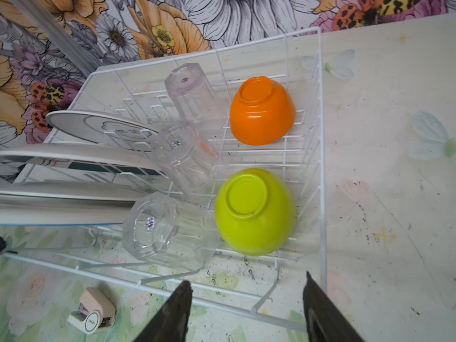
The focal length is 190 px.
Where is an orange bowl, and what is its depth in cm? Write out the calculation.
Pixel: (261, 113)
Opposite edges: (233, 99), (291, 128)
Span in pixels = √((291 − 233)² + (128 − 99)²) = 65 px
Real span ≈ 10.0 cm
Distance = focal length × real span / span in pixels = 190 × 10.0 / 65 = 29.2 cm
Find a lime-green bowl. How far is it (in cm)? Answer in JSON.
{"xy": [254, 213], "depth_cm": 20.9}
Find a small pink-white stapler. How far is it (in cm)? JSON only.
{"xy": [93, 311], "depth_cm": 27.3}
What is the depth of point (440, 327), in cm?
19.5
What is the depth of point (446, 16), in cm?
36.4
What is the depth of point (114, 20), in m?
0.553
